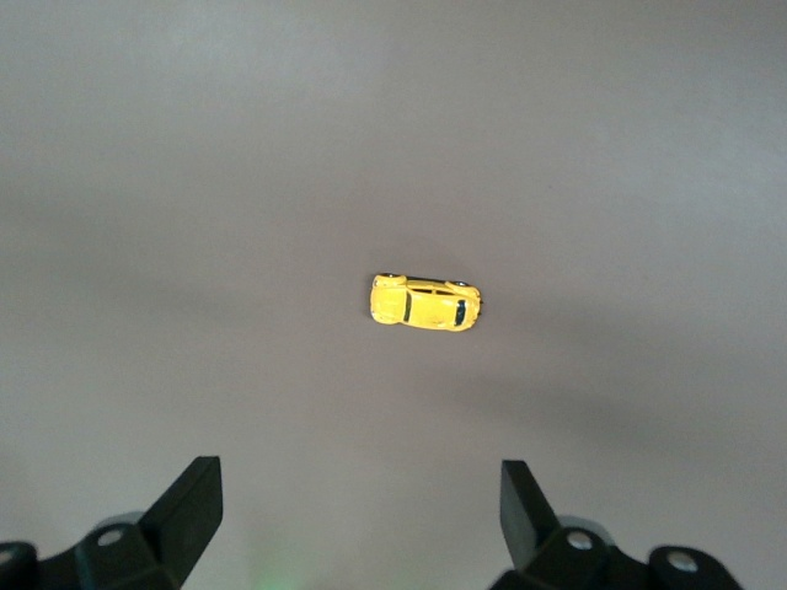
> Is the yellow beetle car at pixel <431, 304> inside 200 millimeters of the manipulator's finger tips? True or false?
false
